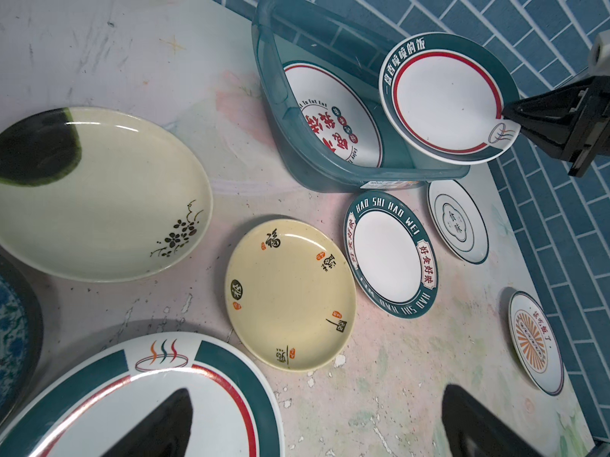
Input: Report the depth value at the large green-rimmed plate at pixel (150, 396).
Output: 0.194 m
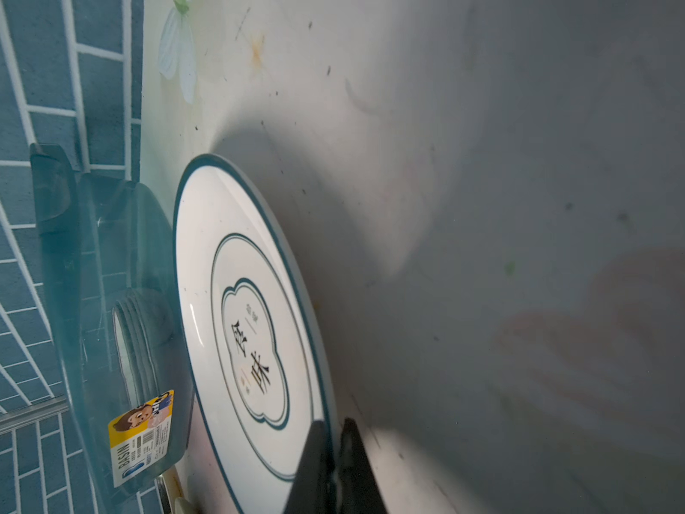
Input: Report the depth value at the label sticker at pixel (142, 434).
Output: 0.249 m
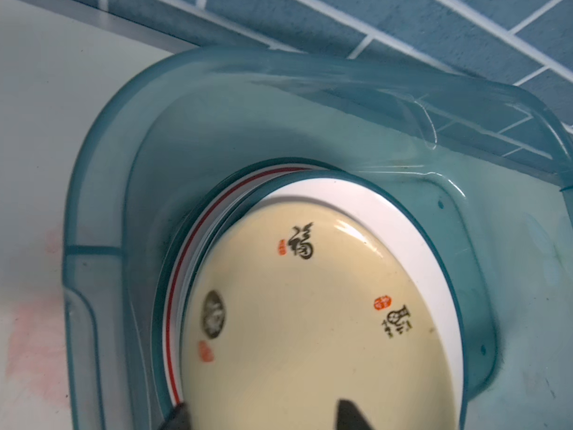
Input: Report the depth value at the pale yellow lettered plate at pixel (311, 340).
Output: 0.166 m
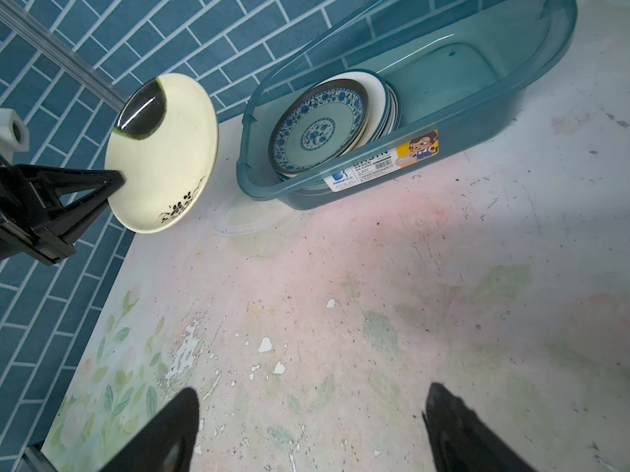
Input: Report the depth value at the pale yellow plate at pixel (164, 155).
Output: 0.292 m
